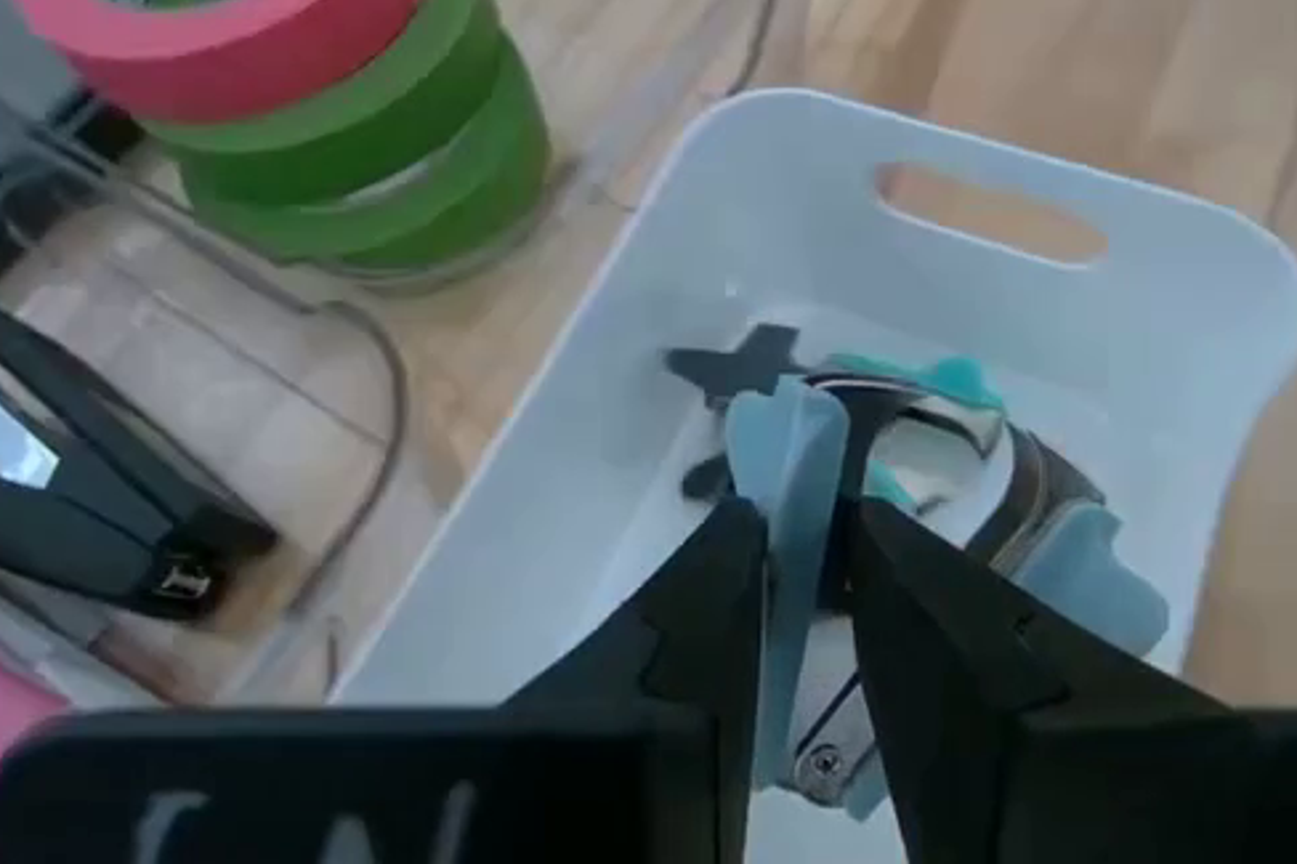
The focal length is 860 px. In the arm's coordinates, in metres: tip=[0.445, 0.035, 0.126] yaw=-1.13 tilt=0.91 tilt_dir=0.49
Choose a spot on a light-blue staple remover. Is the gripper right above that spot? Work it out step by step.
Light-blue staple remover: pixel (793, 463)
Spot straight below the gripper: (812, 545)
Error right in the picture ≈ -0.002 m
Error up in the picture ≈ 0.008 m
Picture right, in the arm's axes = (cos(yaw), sin(yaw)) = (cos(-1.13), sin(-1.13)) = (0.427, -0.904)
Picture up, in the arm's axes = (-sin(yaw), cos(yaw)) = (0.904, 0.427)
Move = error right · picture right + error up · picture up = -0.002 · (0.427, -0.904) + 0.008 · (0.904, 0.427) = (0.006, 0.005) m
Goal = tip + move = (0.445, 0.035) + (0.006, 0.005) = (0.451, 0.040) m
Distance to move = √(0.006² + 0.005²) = 0.008 m
Lined up (within 0.02 m)? 0.008 < 0.02, so yes
